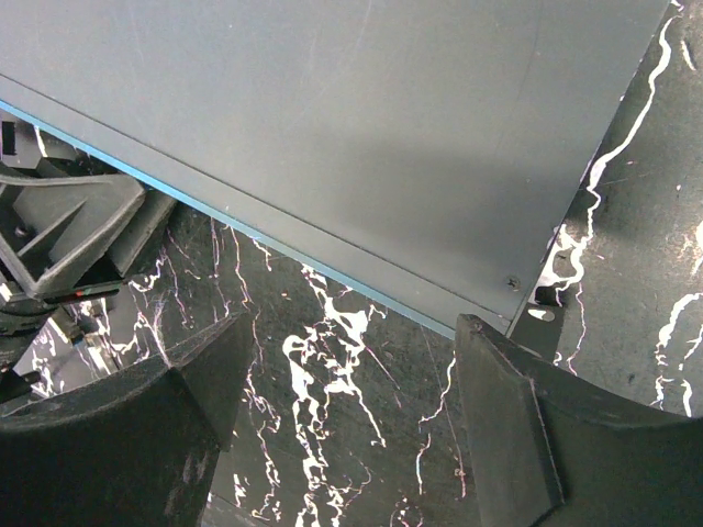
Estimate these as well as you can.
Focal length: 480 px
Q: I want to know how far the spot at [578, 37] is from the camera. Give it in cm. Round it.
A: 13cm
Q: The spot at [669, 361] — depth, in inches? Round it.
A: 7in
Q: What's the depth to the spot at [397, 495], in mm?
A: 311mm
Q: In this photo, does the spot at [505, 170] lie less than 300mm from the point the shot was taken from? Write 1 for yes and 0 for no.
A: 1
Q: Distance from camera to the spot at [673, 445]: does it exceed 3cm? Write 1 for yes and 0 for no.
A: 1
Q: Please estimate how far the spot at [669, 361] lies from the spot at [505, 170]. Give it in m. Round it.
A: 0.12m
